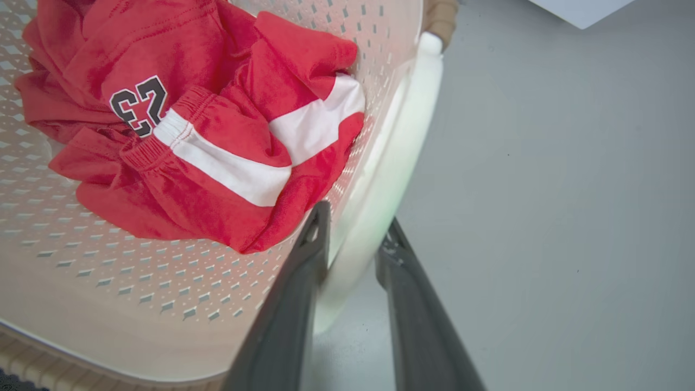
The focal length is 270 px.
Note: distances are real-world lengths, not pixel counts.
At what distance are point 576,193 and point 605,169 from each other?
2.31 inches

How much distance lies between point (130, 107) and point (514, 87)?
43.6 cm

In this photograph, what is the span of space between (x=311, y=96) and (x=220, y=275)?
15.2cm

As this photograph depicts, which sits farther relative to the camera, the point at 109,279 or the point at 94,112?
the point at 94,112

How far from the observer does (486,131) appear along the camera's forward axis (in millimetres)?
365

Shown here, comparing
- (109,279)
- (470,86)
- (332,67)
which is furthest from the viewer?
(470,86)

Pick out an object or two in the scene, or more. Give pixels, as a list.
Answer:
- basket wall (108,304)

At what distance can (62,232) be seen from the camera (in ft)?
0.57

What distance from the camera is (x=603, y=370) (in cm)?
36.7

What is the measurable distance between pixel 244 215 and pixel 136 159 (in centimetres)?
8.7

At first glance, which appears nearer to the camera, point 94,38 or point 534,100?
point 94,38

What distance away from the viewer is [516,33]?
0.36 m

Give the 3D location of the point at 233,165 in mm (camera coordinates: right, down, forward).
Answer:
(-81, -19, 193)

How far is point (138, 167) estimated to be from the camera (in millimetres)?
194

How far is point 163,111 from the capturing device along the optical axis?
0.19 meters

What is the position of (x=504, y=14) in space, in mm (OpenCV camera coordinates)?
(222, -247, 361)

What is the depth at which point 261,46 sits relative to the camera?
0.20 metres

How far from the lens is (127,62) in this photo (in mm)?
185
